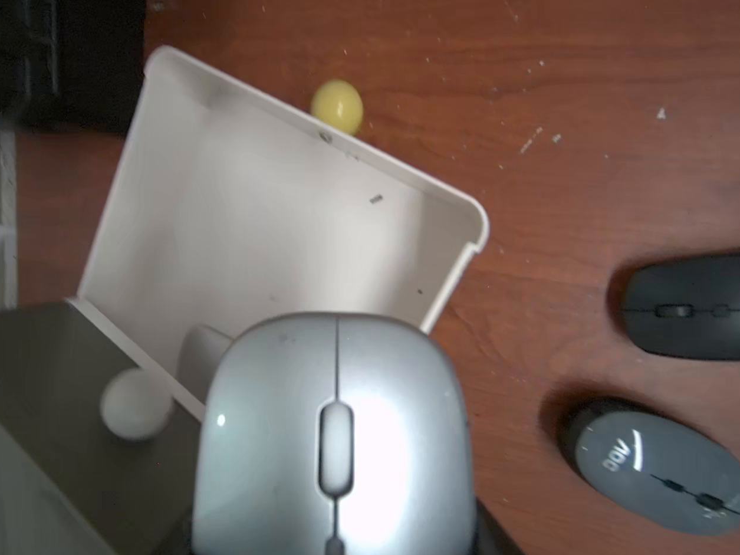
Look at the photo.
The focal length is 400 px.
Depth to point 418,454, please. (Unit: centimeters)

7.9 centimeters

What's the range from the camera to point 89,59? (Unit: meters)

0.296 meters

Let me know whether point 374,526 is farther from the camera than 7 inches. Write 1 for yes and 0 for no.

0

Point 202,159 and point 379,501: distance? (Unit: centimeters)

32.5 centimeters

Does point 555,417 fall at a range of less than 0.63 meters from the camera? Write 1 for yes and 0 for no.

1

